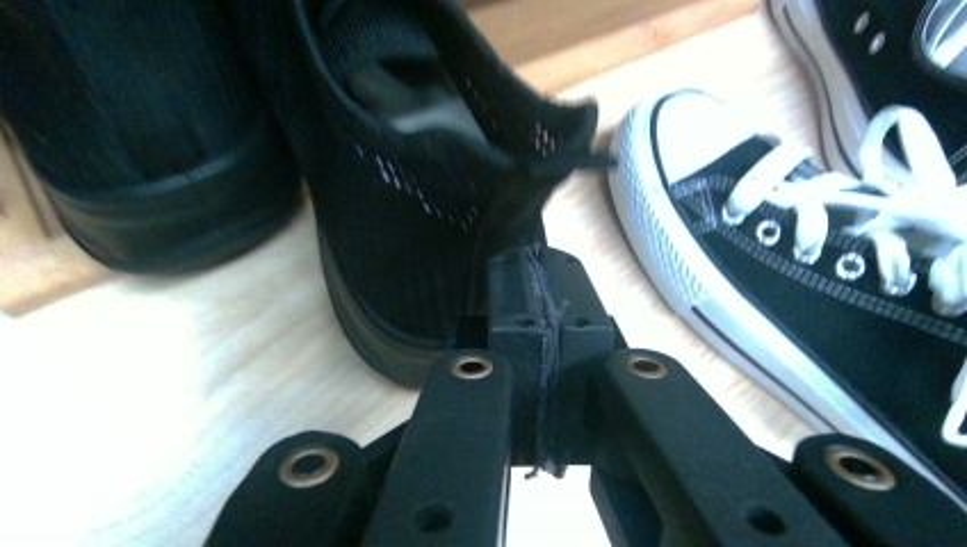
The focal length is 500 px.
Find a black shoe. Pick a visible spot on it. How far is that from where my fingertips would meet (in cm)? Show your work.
Where the fingertips would meet: pixel (525, 306), depth ≈ 11.4 cm
Black shoe: pixel (135, 108), depth ≈ 13.8 cm
Ahead = object depth − fingertip depth = 13.8 − 11.4 = 2.4 cm
Right of the fingertips ≈ -10.7 cm
Down from the fingertips ≈ -5.4 cm
Straight-line distance = √(ahead² + right² + down²) = √(2.4² + (-10.7)² + (-5.4)²) = 12.2 cm
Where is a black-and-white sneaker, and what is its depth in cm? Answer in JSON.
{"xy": [876, 49], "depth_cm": 28.4}
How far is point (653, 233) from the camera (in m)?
0.221
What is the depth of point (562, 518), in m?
0.180
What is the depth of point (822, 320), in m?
0.195
